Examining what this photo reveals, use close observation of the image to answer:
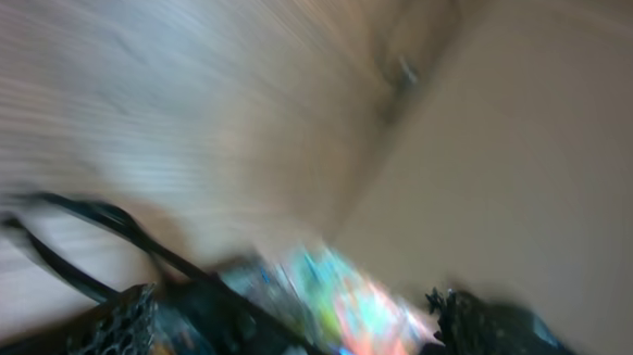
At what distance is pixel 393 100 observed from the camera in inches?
26.48

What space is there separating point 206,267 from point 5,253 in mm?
265

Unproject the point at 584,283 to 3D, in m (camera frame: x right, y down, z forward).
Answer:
(0.561, 0.223, 0.747)

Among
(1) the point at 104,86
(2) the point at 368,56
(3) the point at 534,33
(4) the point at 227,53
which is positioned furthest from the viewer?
(3) the point at 534,33

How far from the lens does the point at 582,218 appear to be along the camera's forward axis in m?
0.752

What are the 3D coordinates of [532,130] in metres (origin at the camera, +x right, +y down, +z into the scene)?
(0.477, -0.103, 0.791)

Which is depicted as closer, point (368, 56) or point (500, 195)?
point (368, 56)

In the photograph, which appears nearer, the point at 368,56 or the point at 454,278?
the point at 368,56

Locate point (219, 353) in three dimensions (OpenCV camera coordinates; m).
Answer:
(-0.119, 0.215, 0.422)

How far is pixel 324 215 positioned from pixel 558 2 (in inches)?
27.07

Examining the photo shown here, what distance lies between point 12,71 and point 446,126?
0.837m

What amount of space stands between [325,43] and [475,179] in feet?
1.966

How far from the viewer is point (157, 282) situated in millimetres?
396

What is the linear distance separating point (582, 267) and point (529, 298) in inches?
4.84

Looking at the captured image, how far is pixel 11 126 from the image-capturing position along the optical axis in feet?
0.604

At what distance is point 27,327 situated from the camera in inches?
10.95

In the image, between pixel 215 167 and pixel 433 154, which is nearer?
pixel 215 167

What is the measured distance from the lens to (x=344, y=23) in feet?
1.263

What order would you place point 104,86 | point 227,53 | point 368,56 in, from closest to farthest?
point 104,86 → point 227,53 → point 368,56

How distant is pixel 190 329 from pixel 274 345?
11.2 centimetres

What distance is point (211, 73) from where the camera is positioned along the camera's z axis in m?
0.276

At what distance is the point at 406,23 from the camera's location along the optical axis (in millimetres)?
511

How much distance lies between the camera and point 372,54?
487 mm
